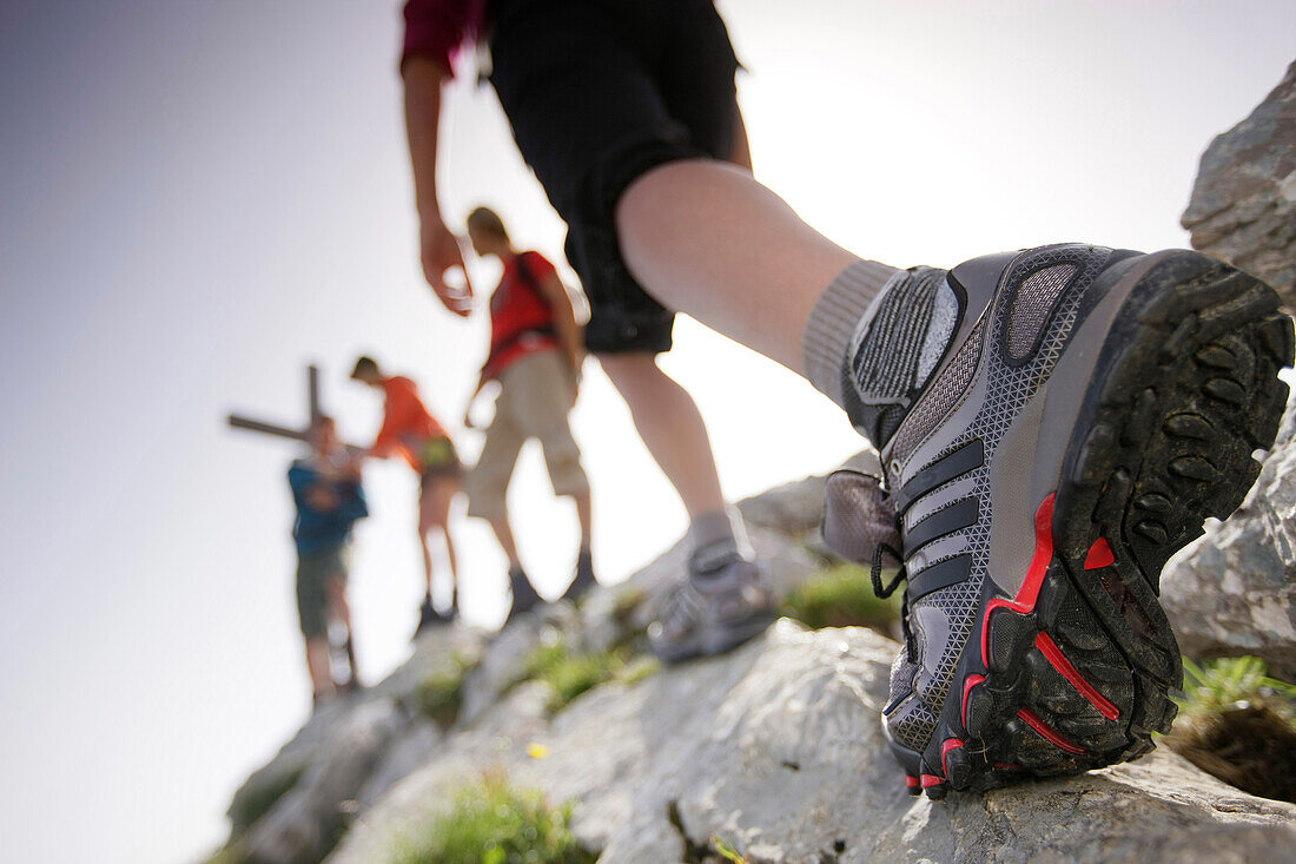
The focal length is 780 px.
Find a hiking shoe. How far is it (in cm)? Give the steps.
Position in the image: (1068, 501)
Endpoints: (940, 797), (1162, 252)
Span in pixels = sqrt((1162 - 940)**2 + (797 - 252)**2) = 588 px
Real span ~ 26.6 cm
Depth = focal length * real span / span in pixels = 780 * 26.6 / 588 = 35.3 cm
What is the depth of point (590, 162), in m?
0.502
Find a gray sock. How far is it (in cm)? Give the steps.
Position in the image: (879, 342)
Endpoints: (847, 415), (907, 270)
Span in pixels = sqrt((907 - 847)**2 + (415 - 270)**2) = 157 px
Real span ~ 8.3 cm
Depth = focal length * real span / span in pixels = 780 * 8.3 / 157 = 41.2 cm
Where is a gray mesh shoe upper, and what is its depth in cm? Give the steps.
Position in the image: (974, 463)
Endpoints: (901, 744), (1037, 249)
Span in pixels = sqrt((1037 - 901)**2 + (744 - 249)**2) = 513 px
Real span ~ 25.0 cm
Depth = focal length * real span / span in pixels = 780 * 25.0 / 513 = 38.0 cm
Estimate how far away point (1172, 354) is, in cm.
32.9
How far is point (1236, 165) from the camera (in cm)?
52.2
